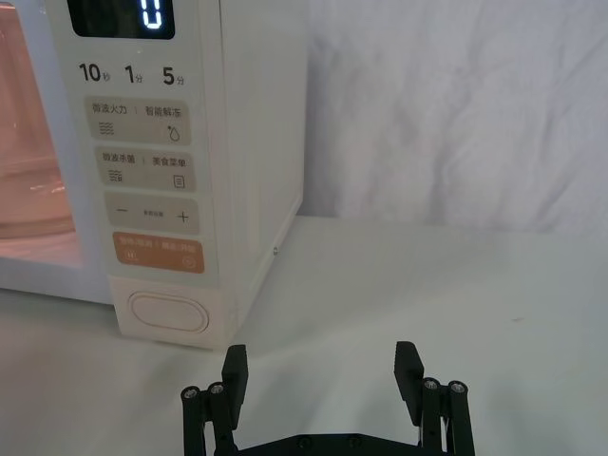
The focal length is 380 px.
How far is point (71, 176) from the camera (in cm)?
21.6
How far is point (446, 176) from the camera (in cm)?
52.9
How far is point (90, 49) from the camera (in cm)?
18.1
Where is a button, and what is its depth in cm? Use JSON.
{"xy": [168, 314], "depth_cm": 25.1}
